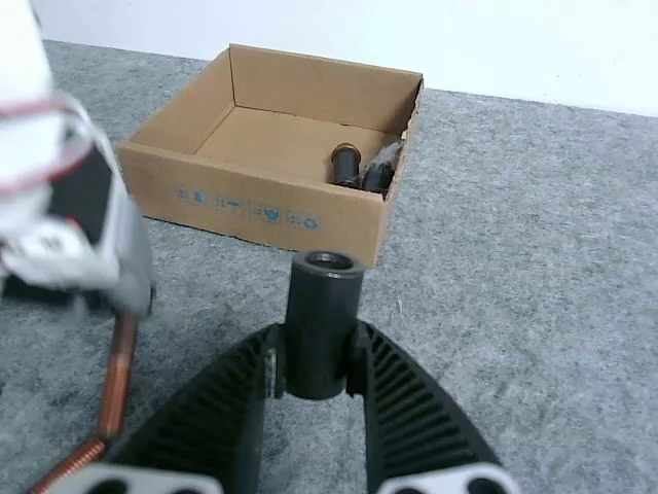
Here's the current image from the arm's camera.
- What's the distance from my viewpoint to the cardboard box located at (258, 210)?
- 255 millimeters
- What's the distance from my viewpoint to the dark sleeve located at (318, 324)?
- 108 millimeters
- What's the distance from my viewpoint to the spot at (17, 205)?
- 121 millimeters
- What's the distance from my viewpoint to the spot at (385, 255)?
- 272 millimeters
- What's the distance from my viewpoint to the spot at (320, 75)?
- 348 millimeters
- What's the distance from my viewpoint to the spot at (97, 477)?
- 68 millimeters
